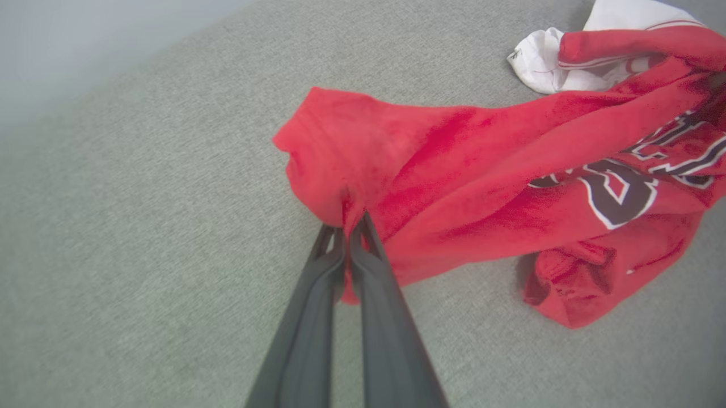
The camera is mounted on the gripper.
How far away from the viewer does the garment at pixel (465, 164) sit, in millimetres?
165 mm from the camera.
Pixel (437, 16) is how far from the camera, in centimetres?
It's about 24.7 cm away.
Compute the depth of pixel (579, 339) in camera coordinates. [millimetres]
It's about 169 mm away.
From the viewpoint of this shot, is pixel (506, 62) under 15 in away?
yes
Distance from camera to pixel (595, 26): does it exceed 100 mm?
yes
